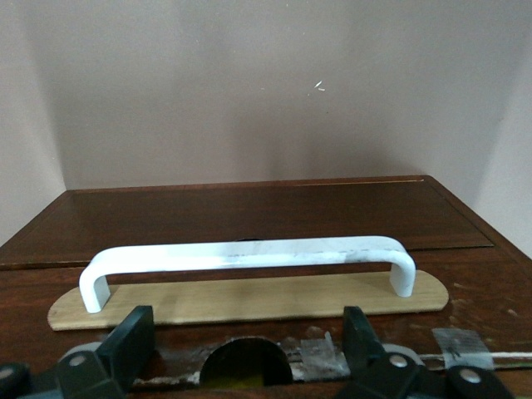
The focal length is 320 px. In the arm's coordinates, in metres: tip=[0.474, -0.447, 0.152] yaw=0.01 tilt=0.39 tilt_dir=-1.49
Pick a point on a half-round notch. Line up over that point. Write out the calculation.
Half-round notch: pixel (242, 370)
Going straight down, the gripper lands at: (248, 324)
Offset right in the picture ≈ -0.002 m
Offset up in the picture ≈ 0.001 m
Picture right, in the arm's axes = (cos(yaw), sin(yaw)) = (cos(0.01), sin(0.01)) = (1.000, 0.010)
Picture up, in the arm's axes = (-sin(yaw), cos(yaw)) = (-0.010, 1.000)
Move = offset right × picture right + offset up × picture up = -0.002 × (1.000, 0.010) + 0.001 × (-0.010, 1.000) = (-0.002, 0.001) m
Target = tip + move = (0.474, -0.447) + (-0.002, 0.001) = (0.472, -0.446) m
Length of the move = √((-0.002)² + 0.001²) = 0.002 m
Lined up before the move (within 0.02 m)? 0.002 < 0.02, so yes
